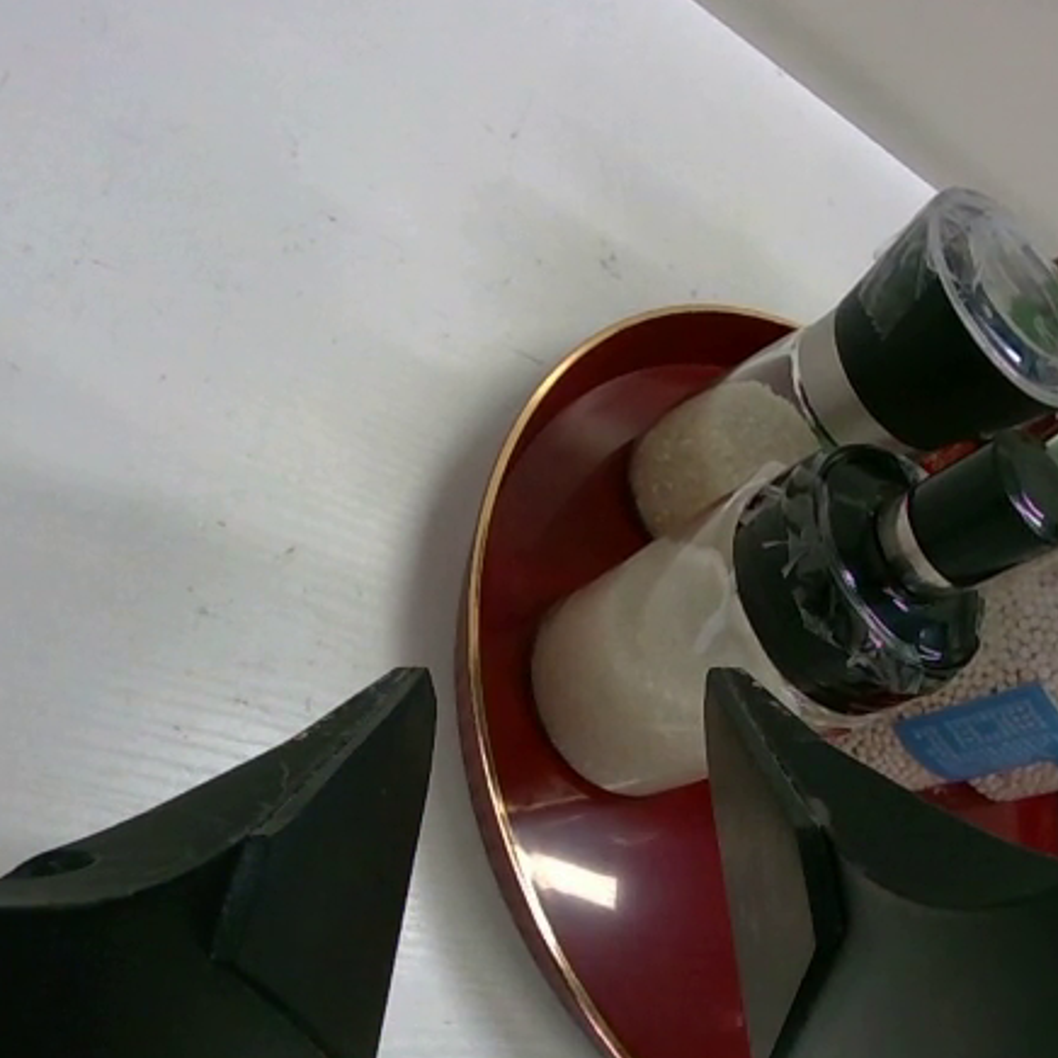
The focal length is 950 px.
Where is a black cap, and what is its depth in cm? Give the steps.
Pixel: (998, 508)
Opposite edges: (964, 460), (1022, 561)
Size in pixels = sqrt((1022 - 964)**2 + (561 - 460)**2) = 116 px
True size ~ 2.2 cm
Distance = focal length * true size / size in pixels = 950 * 2.2 / 116 = 18.0 cm
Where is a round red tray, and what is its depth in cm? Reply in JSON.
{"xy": [610, 879], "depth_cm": 26.3}
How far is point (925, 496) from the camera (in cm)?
18.5
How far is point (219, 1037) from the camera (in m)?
0.07
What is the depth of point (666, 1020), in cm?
25.7
